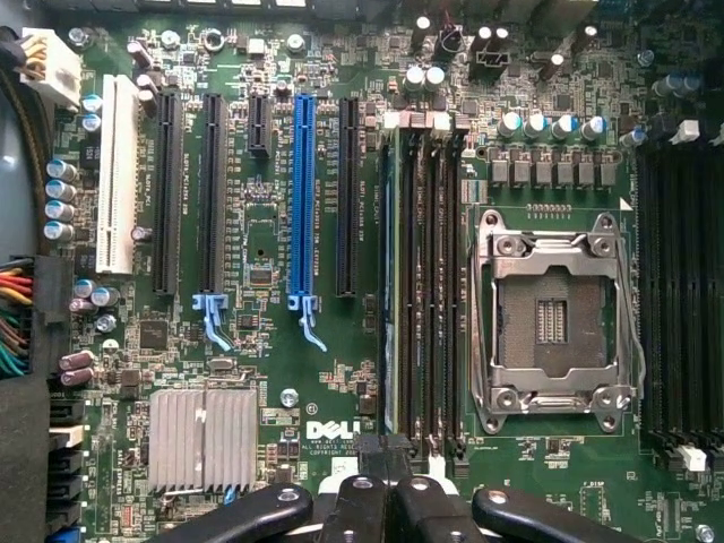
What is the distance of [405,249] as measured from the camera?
8.19 inches

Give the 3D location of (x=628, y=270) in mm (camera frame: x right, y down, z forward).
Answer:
(129, -3, 214)

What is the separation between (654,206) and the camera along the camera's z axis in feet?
0.701

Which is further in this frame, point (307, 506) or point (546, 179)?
point (546, 179)

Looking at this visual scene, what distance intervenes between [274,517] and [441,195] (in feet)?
0.535

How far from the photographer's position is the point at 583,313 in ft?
0.688

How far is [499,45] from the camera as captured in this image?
21.0 centimetres

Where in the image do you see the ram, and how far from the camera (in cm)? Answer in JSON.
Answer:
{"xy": [394, 272], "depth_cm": 18.9}

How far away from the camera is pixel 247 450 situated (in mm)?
195

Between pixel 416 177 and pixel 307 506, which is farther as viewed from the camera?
pixel 416 177

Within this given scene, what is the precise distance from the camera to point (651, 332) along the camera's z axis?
0.685 ft

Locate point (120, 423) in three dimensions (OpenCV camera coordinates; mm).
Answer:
(-109, 67, 200)

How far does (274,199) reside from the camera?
8.20 inches

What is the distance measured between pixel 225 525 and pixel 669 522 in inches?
8.96

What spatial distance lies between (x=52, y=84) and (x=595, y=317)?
0.863 feet

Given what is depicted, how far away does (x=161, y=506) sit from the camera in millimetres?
198

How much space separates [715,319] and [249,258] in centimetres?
22.4

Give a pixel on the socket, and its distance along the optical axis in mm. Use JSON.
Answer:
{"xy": [551, 322], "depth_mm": 209}

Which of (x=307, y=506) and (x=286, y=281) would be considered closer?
(x=307, y=506)
